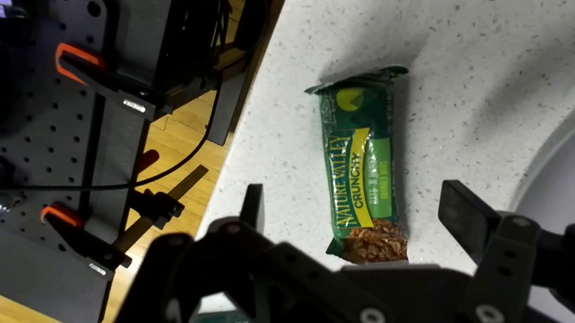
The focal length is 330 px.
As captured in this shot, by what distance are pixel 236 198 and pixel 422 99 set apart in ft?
0.46

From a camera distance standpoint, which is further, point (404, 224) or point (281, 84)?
point (404, 224)

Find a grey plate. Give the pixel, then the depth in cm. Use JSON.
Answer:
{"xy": [543, 162], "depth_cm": 19.2}

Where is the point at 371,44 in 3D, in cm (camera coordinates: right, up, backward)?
(4.6, 6.6, -18.6)

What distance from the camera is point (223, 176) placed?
23.4cm

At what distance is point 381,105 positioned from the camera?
18.5 centimetres

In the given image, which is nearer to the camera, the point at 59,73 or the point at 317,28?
the point at 317,28

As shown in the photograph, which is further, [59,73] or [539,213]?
[59,73]

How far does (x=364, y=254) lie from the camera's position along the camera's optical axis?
0.21 m

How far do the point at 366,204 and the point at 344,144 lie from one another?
4.1 centimetres

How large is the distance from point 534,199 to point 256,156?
17.5 centimetres

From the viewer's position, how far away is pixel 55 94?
0.32 meters

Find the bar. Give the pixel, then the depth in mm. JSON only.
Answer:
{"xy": [359, 170], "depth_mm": 195}

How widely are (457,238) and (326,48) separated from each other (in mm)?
122

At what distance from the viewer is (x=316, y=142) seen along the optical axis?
213mm

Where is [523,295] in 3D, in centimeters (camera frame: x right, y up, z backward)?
(5.5, -3.2, -7.8)

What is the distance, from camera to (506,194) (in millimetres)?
205

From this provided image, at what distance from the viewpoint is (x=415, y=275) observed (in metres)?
0.10

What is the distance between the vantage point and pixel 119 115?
1.079ft
